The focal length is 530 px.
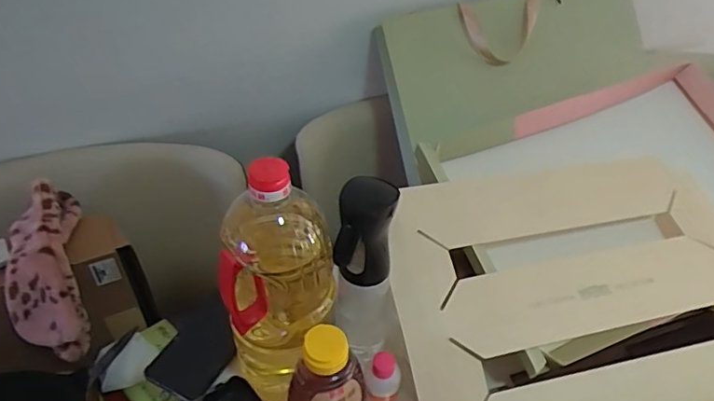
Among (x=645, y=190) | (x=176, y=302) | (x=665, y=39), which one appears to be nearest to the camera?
(x=645, y=190)

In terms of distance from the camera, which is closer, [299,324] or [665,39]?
[299,324]

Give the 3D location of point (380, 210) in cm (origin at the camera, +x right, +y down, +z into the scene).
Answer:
(2.1, 0.9, 47.5)

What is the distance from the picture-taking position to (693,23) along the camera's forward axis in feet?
3.729

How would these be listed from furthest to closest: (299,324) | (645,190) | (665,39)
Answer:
(665,39), (645,190), (299,324)

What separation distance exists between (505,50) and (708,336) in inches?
18.22

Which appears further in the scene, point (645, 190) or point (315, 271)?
point (645, 190)

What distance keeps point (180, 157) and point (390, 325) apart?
1.411 ft

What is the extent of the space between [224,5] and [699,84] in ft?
2.202

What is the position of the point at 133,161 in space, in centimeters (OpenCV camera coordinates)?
(-34.4, -6.0, 80.4)

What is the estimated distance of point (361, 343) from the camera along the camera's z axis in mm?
606

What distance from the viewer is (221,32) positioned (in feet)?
2.111

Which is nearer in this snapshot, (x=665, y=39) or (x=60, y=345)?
(x=60, y=345)

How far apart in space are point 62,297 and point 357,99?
539 mm

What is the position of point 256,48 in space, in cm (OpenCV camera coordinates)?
(-13.5, -20.3, 70.4)

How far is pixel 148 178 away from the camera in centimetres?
81.7

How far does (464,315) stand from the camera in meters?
0.557

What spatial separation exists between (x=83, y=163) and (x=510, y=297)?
64.8 centimetres

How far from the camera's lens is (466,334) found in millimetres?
549

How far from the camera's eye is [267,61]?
748 millimetres

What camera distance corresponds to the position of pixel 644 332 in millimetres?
565

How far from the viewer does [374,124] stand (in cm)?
84.8

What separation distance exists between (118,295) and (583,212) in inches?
24.14
